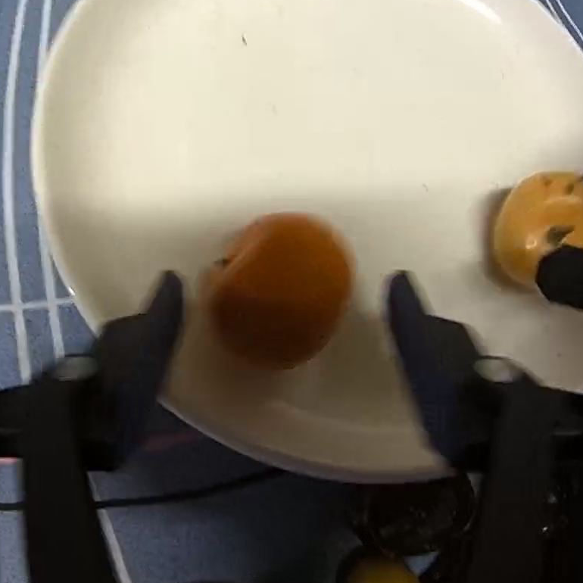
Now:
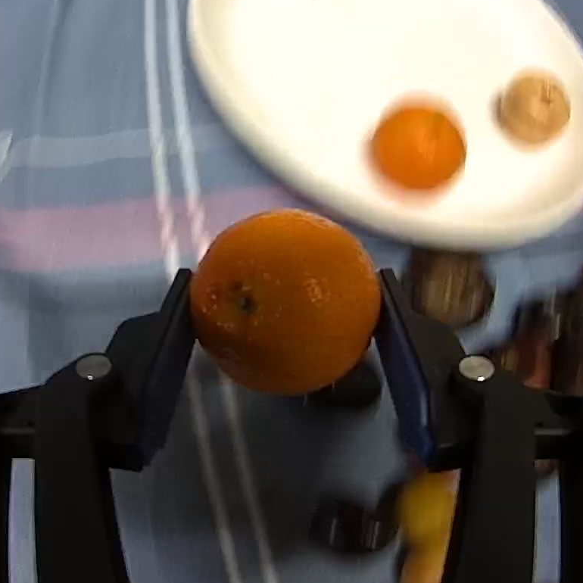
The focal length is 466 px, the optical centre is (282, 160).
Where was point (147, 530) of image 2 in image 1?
out of view
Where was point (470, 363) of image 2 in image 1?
on the gripper
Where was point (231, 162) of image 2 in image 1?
hidden
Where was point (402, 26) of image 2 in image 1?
[373, 87]
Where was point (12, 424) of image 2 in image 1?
on the gripper
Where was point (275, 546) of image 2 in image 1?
out of view
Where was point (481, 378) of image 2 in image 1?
on the gripper
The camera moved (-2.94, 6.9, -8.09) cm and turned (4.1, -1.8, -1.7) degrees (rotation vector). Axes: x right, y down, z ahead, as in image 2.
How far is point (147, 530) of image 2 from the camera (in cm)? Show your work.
Same point in image 1: out of view, so can't triangulate
Depth by eye ≈ 12.7 cm
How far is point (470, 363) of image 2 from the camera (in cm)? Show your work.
Same point in image 1: it moves with the camera, so can't triangulate
Depth by eye ≈ 7.6 cm
